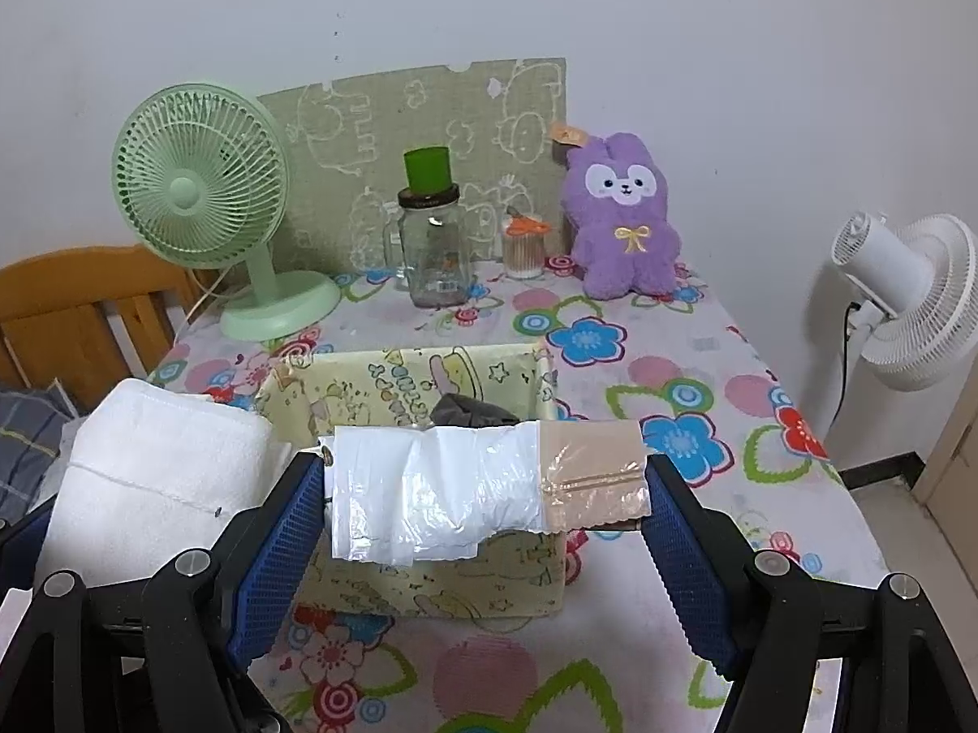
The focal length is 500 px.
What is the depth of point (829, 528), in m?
0.273
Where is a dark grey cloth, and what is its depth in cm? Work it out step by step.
Position in the image: (455, 411)
Endpoints: (433, 408), (511, 413)
Span in the image = sqrt((511 - 433)^2 + (413 - 408)^2) = 78 px
Physical span ≈ 5.1 cm
Depth = focal length * physical span / span in the image = 500 * 5.1 / 78 = 32.7 cm
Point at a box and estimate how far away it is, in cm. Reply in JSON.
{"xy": [519, 571], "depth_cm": 22.6}
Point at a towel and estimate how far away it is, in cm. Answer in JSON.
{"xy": [162, 469], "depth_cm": 11.3}
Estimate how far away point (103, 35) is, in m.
0.518
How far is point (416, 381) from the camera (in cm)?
35.1
